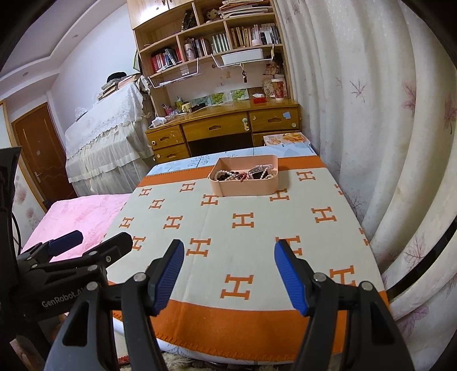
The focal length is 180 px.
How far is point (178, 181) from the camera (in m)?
0.57
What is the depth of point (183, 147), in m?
1.29
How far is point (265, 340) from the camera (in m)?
0.17
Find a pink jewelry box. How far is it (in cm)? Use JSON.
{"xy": [250, 187], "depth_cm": 41.1}
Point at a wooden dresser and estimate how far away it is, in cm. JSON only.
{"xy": [232, 125], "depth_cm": 112.8}
